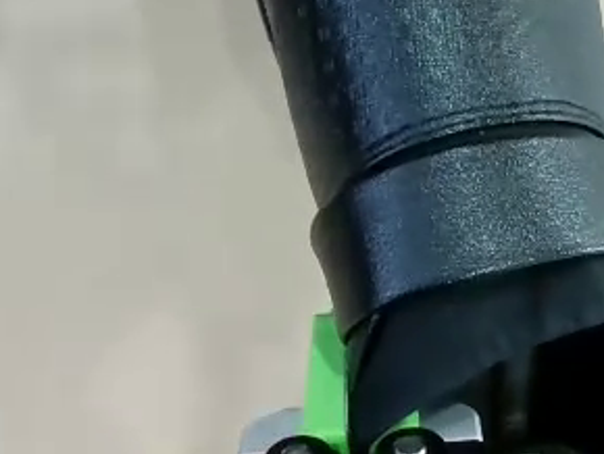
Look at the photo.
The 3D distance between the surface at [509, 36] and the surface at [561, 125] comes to 2 centimeters.
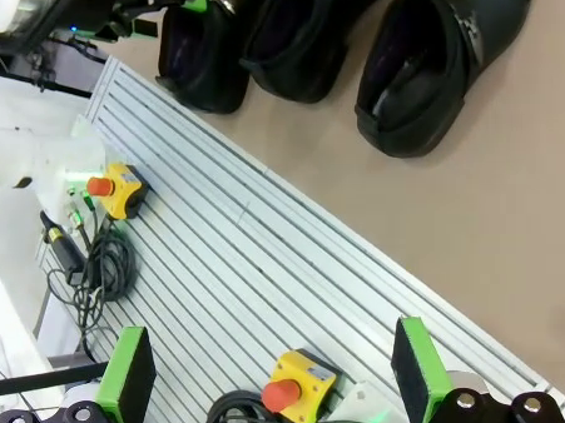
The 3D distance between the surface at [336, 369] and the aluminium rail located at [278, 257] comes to 18 centimeters.
